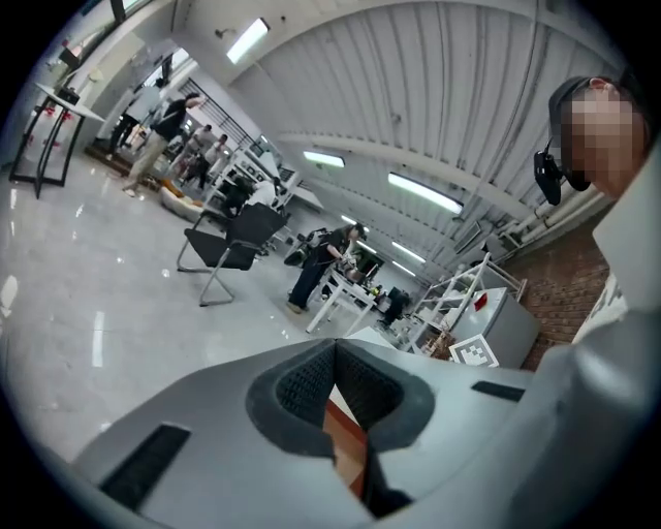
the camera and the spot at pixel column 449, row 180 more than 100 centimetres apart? Yes
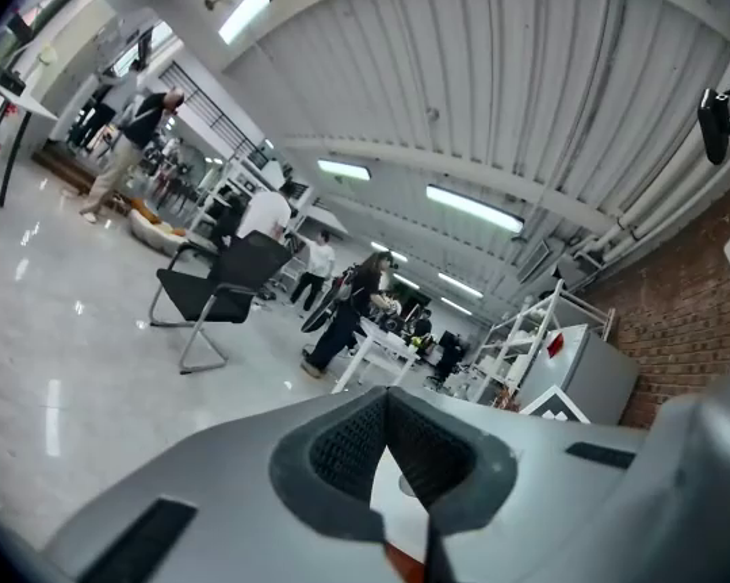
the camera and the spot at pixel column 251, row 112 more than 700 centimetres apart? No
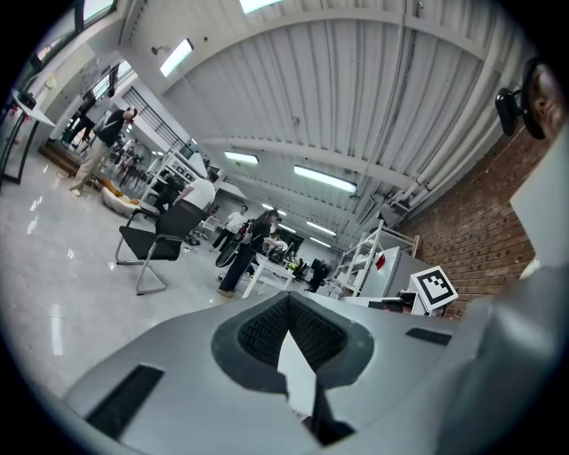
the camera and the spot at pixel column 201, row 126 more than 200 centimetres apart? Yes
